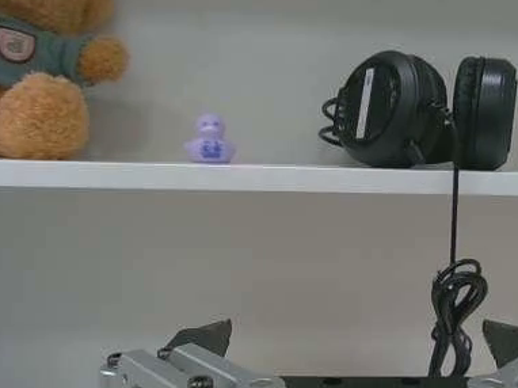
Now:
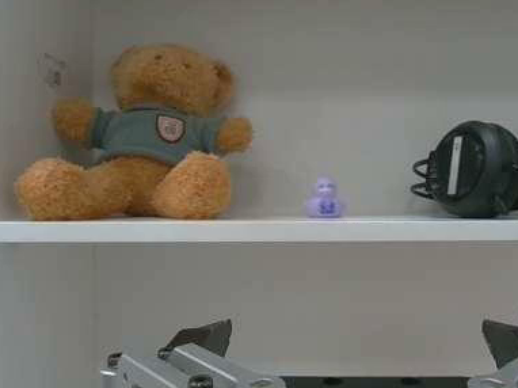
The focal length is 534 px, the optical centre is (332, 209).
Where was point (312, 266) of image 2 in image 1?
[207, 222]
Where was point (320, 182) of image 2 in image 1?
[204, 120]
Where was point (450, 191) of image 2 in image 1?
[359, 134]
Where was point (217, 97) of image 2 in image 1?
[87, 13]
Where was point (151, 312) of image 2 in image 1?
[10, 274]
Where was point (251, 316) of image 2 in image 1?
[134, 279]
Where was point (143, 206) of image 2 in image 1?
out of view
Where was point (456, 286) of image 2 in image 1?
[371, 248]
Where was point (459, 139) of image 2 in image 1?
[371, 71]
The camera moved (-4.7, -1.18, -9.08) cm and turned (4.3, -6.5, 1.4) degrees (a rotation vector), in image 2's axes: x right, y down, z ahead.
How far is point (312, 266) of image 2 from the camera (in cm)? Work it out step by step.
Match in image 1: (207, 222)
Lens distortion: small
Corrected for the turn = (207, 222) rotated by (-4.3, 6.5, -1.4) degrees = (270, 264)
Disparity in x = 270 - 312 = -42 px
Pixels from centre = 270 - 332 = -62 px
Depth = (focal length * move right - pixels from centre * move ahead) / disparity = (534 * (-4.7) - (-62) * (-9.08)) / (-42) = (-2509.8 - 562.96) / (-42) = -3072.76 / (-42) = 73.2 cm
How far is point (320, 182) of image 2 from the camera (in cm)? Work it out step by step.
Match in image 1: (204, 120)
Lens distortion: small
Corrected for the turn = (204, 120) rotated by (-4.3, 6.5, -1.4) degrees = (266, 164)
Disparity in x = 266 - 320 = -54 px
Pixels from centre = 266 - 332 = -66 px
Depth = (focal length * move right - pixels from centre * move ahead) / disparity = (534 * (-4.7) - (-66) * (-9.08)) / (-54) = (-2509.8 - 599.28) / (-54) = -3109.08 / (-54) = 57.6 cm
